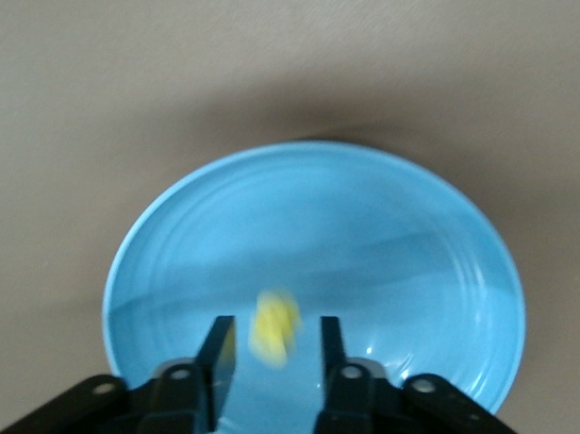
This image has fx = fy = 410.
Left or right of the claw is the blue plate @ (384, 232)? right
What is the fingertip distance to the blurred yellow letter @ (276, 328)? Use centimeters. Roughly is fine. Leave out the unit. 5
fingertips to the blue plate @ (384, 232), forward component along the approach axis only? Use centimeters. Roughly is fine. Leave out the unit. 3
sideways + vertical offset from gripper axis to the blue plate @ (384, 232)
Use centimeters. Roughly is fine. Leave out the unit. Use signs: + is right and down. [5, -4]
